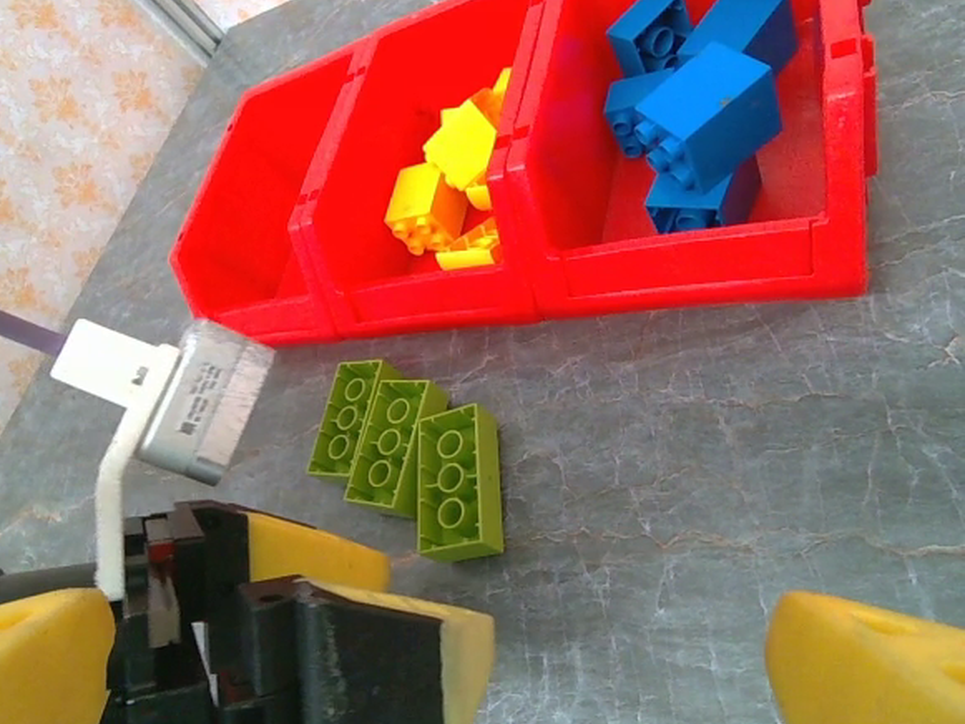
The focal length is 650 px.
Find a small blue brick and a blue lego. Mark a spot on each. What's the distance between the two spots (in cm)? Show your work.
Small blue brick: at (645, 39), depth ≈ 30.2 cm
Blue lego: at (753, 22), depth ≈ 28.4 cm
Difference across the image ≈ 4.2 cm
Depth difference = 30.2 − 28.4 = 1.8 cm
Distance = √(difference across the image² + depth difference²) = √(4.2² + 1.8²) = 4.6 cm
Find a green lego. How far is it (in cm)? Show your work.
Pixel: (460, 520)
Edges: (460, 407), (460, 560)
Size in pixels = 560 − 407 = 153 px
Actual size ≈ 6.7 cm
Depth = focal length × actual size / size in pixels = 650 × 6.7 / 153 = 28.5 cm
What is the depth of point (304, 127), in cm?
45.6
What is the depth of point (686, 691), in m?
0.217
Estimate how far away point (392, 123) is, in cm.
38.7
